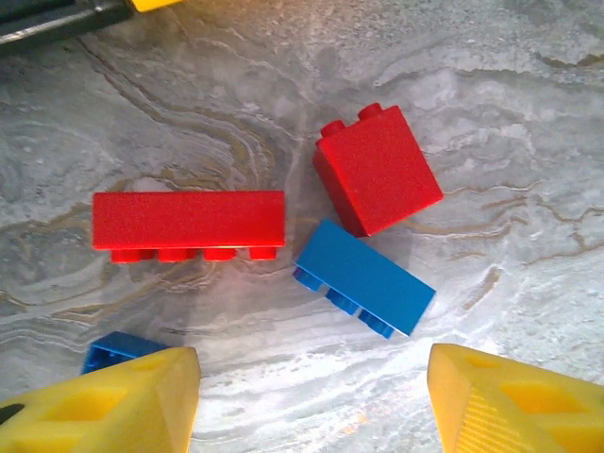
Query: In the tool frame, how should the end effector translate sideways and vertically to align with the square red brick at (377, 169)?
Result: 2.3 centimeters to the right / 3.4 centimeters up.
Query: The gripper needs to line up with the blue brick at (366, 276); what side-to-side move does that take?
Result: 1.9 centimeters to the right.
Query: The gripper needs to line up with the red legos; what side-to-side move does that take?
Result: 4.1 centimeters to the left.
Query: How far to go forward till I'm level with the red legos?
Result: About 4.3 centimeters.
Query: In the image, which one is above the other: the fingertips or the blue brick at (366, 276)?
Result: The blue brick at (366, 276).
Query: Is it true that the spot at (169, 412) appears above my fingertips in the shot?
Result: No.
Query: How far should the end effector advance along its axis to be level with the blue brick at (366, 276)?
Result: About 4.0 centimeters.
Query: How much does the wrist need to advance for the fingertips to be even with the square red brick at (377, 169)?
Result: About 5.8 centimeters.
